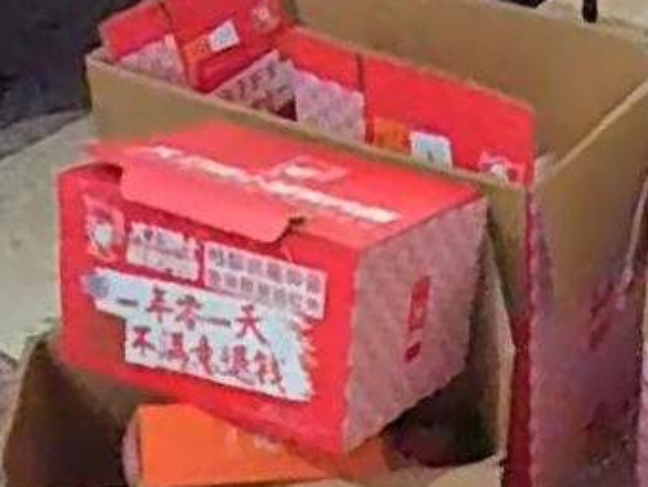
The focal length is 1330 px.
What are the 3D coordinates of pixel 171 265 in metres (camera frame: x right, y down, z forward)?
(-0.113, 0.017, 1.019)

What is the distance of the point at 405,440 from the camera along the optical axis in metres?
1.226

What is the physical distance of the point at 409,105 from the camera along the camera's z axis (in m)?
1.193

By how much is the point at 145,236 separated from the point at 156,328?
0.238ft

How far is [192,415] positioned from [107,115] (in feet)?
1.313

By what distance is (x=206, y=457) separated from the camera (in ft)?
3.403

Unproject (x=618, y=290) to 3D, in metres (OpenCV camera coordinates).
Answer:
(0.277, 0.043, 1.232)

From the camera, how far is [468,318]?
42.96 inches

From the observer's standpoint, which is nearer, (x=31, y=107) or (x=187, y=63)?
(x=187, y=63)

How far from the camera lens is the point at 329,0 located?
4.834 feet

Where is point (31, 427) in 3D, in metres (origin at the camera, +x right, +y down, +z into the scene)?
(-0.232, 0.147, 1.082)

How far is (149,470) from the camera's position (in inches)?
41.04

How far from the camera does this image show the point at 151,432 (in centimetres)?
104.6

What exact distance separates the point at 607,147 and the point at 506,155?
28.7 cm

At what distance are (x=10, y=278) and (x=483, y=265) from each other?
86.3cm

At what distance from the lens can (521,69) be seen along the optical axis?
1451 mm

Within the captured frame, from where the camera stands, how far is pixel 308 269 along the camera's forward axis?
959 mm

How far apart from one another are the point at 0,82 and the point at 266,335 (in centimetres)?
115.2

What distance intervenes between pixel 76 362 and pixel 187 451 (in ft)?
0.383
